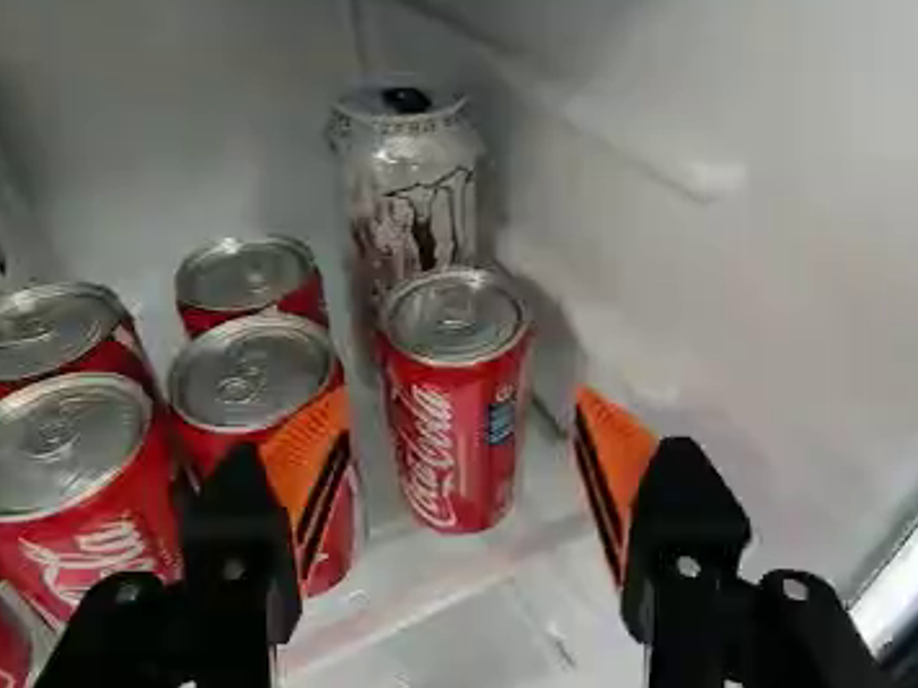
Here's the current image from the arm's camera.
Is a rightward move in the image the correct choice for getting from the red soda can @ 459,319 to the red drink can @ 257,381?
No.
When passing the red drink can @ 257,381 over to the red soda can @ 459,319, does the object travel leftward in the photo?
No.
